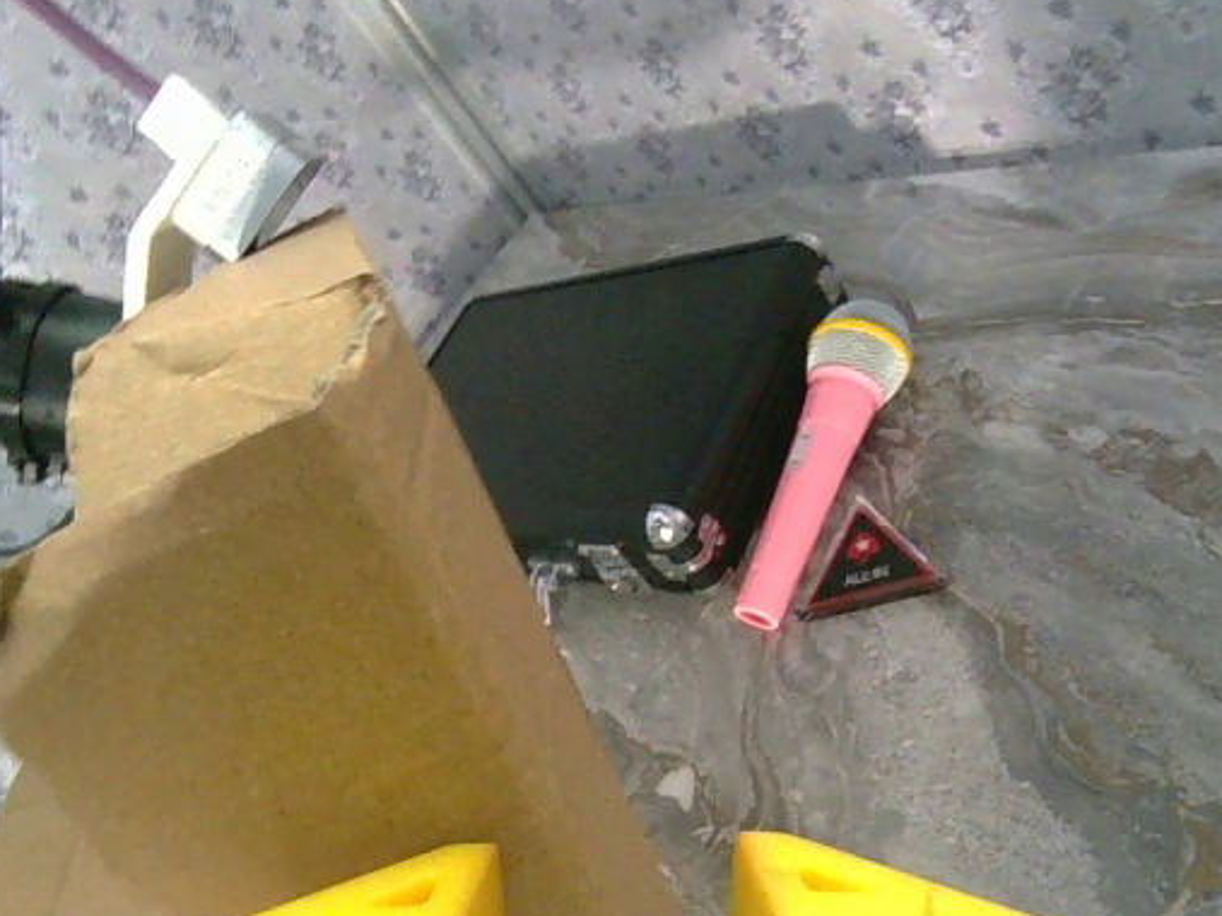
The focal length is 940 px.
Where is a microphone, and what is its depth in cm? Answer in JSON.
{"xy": [859, 345], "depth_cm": 45.8}
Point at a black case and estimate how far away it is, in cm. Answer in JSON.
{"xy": [630, 398], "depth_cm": 49.9}
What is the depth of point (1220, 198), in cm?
44.7
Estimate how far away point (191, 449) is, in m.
0.074
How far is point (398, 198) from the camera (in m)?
0.863
